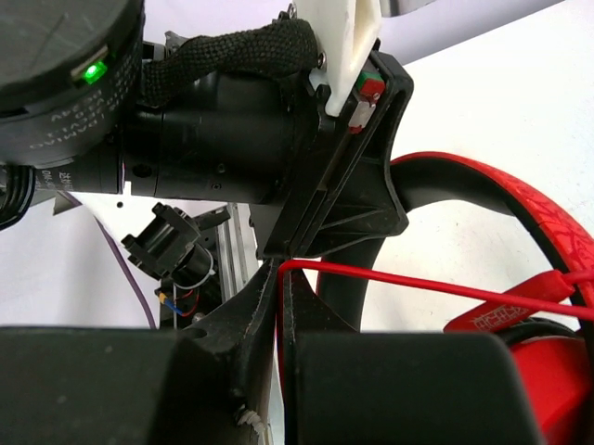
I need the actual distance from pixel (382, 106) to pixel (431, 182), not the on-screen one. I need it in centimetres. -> 6.1 centimetres
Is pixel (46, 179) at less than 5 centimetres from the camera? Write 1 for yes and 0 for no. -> 0
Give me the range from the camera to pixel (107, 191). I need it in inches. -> 5.1 inches
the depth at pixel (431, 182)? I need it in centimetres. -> 16.9 centimetres
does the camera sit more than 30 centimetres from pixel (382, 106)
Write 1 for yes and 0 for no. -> 0
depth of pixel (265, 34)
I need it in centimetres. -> 11.0 centimetres
